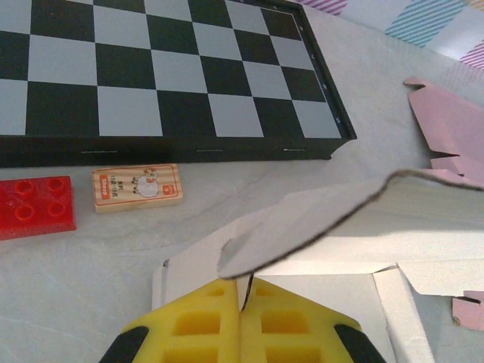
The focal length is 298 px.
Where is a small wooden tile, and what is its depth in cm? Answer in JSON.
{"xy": [138, 187], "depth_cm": 20.9}
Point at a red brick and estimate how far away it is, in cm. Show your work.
Pixel: (34, 206)
Endpoints: (34, 178), (38, 234)
Apparent size = √((38 - 34)² + (234 - 178)²) = 56 px
Actual size ≈ 3.4 cm
Depth = focal length × actual size / apparent size = 298 × 3.4 / 56 = 18.1 cm
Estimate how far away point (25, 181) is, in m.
0.176
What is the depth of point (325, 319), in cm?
6.5
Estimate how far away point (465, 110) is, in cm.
45.2
